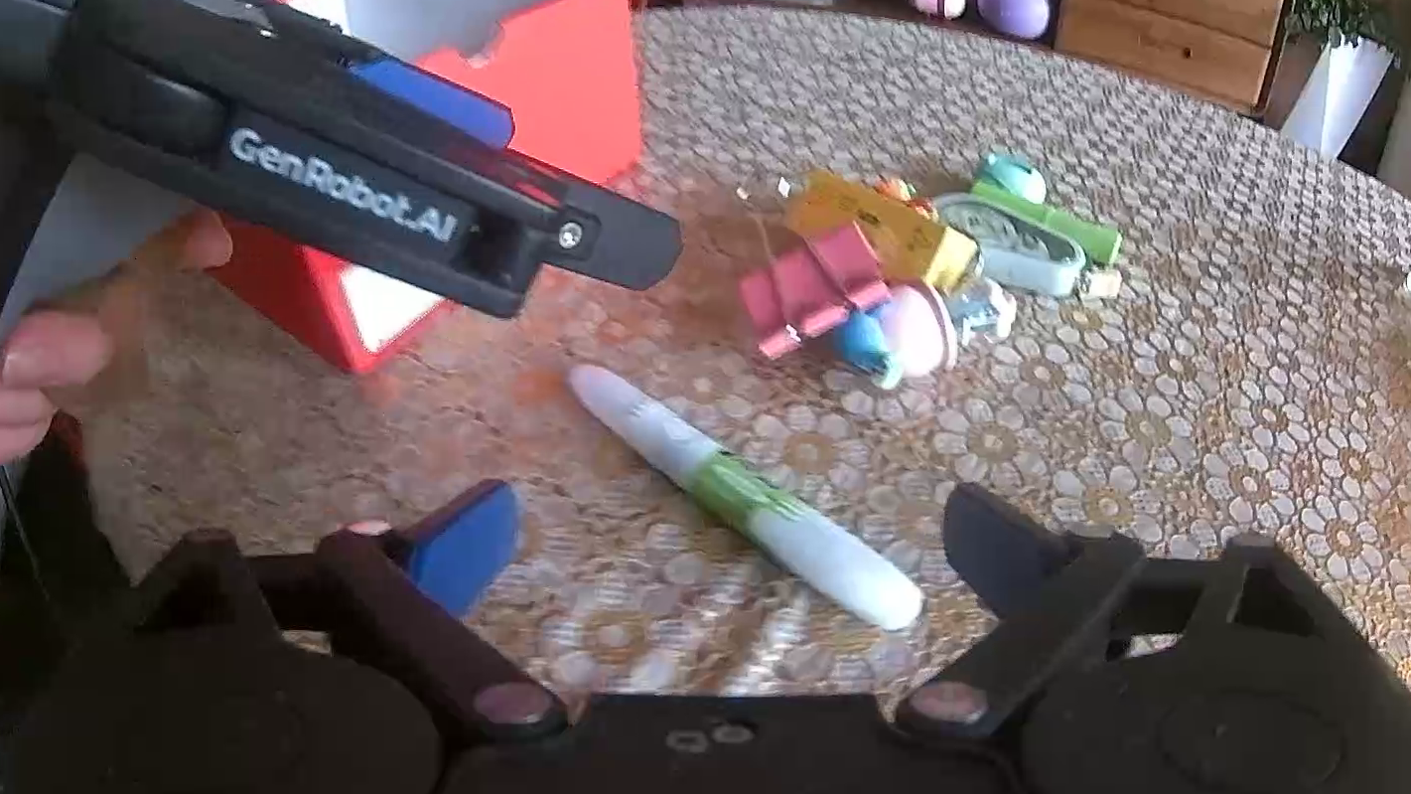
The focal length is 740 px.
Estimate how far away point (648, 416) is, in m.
0.24
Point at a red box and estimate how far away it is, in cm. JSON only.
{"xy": [552, 78], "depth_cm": 31.9}
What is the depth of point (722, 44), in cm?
55.1
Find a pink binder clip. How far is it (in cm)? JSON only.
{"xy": [815, 286], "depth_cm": 26.0}
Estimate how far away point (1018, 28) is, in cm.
147.0
